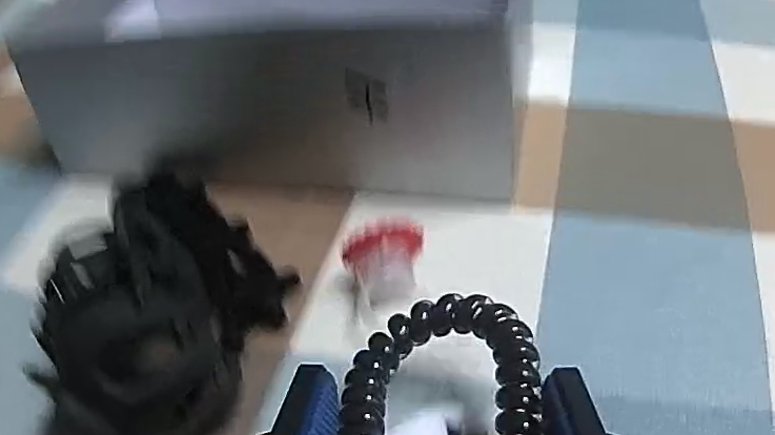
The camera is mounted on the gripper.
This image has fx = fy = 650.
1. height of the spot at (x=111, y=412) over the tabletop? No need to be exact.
It's 3 centimetres up.
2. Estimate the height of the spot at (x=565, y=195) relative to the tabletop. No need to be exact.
It's 0 centimetres up.
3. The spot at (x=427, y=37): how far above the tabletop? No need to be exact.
Its height is 6 centimetres.
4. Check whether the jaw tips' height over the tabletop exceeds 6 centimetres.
No
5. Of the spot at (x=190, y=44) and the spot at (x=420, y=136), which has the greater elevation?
It's the spot at (x=190, y=44).
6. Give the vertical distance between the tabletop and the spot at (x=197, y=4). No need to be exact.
It's 3 centimetres up.
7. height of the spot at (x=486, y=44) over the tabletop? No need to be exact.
Its height is 6 centimetres.
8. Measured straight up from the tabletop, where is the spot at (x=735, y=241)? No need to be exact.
Its height is 0 centimetres.
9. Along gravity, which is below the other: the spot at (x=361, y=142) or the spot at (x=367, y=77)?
The spot at (x=361, y=142) is lower.
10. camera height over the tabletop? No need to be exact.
It's 14 centimetres up.
